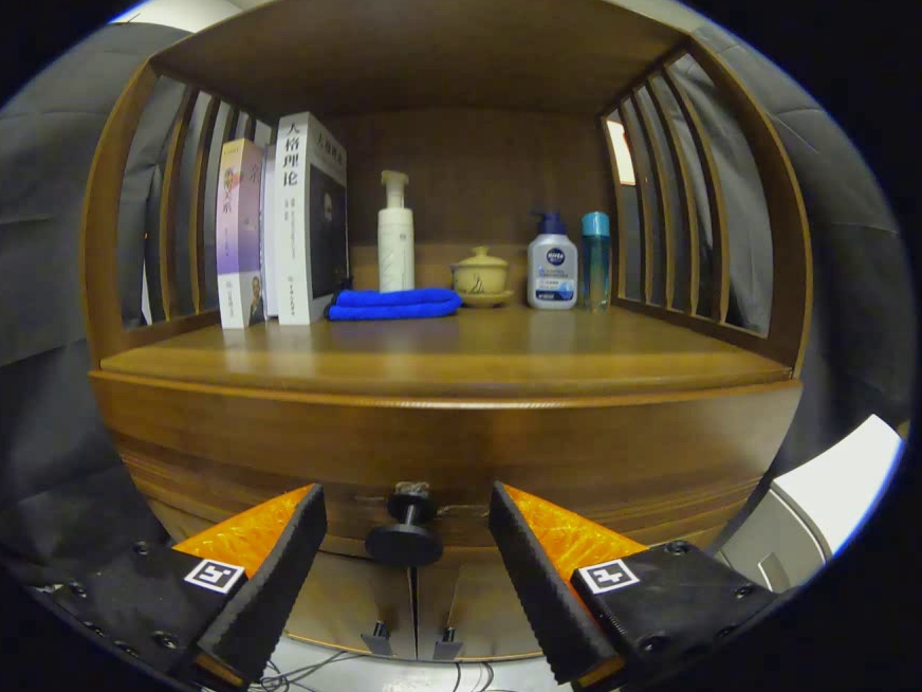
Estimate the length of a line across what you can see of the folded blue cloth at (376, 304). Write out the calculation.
Physical size: about 13.5 cm
Edge pixels: (329, 307), (462, 301)
Apparent size = sqrt((462 - 329)^2 + (307 - 301)^2) = 133 px
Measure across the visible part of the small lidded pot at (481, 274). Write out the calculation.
Physical size: about 6.9 cm
Edge pixels: (453, 280), (509, 274)
Apparent size = sqrt((509 - 453)^2 + (280 - 274)^2) = 56 px
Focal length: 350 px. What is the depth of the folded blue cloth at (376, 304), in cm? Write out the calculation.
Depth = focal length * physical size / apparent size = 350 * 13.5 / 133 = 35.5 cm
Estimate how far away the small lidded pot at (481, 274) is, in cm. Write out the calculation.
Depth = focal length * physical size / apparent size = 350 * 6.9 / 56 = 43.1 cm
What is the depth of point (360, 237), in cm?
48.3
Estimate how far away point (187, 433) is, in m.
0.176
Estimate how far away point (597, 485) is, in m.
0.153
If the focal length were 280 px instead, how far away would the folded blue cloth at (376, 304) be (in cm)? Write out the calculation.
Depth = focal length * physical size / apparent size = 280 * 13.5 / 133 = 28.4 cm
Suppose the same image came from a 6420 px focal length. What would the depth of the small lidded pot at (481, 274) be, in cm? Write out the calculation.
Depth = focal length * physical size / apparent size = 6420 * 6.9 / 56 = 791.0 cm
